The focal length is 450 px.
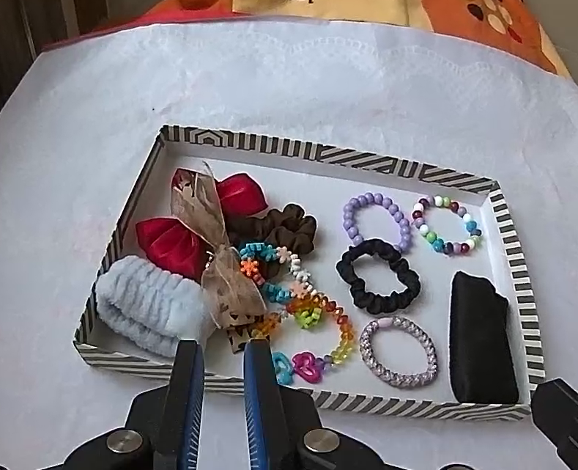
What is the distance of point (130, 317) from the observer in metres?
0.274

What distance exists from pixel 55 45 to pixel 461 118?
20.47 inches

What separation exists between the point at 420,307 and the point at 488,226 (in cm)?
12.8

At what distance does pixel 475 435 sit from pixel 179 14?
20.94 inches

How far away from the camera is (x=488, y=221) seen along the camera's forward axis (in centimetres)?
41.5

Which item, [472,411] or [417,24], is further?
[417,24]

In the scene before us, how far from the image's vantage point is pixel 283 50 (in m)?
0.492

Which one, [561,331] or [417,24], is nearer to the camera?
[561,331]

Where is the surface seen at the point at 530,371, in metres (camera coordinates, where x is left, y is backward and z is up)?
(-0.187, -0.297, -0.101)

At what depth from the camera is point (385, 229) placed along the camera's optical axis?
15.62 inches

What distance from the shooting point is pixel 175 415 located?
0.274ft

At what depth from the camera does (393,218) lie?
1.333 feet

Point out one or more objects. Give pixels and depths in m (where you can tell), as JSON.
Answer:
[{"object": "pale blue band", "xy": [145, 307]}, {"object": "purple bead bracelet", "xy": [376, 223]}, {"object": "silver braided bracelet", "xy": [398, 351]}, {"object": "red bow", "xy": [171, 241], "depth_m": 0.336}, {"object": "black scrunchie", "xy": [379, 278], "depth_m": 0.363}, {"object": "brown scrunchie", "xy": [277, 223], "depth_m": 0.356}]

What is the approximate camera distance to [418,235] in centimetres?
39.9

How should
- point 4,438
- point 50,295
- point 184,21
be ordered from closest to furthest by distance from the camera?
point 4,438, point 50,295, point 184,21

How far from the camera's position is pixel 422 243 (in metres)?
0.393

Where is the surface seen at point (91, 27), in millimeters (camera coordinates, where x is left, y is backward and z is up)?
(379, -761, 415)

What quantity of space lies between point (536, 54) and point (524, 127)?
0.563 ft
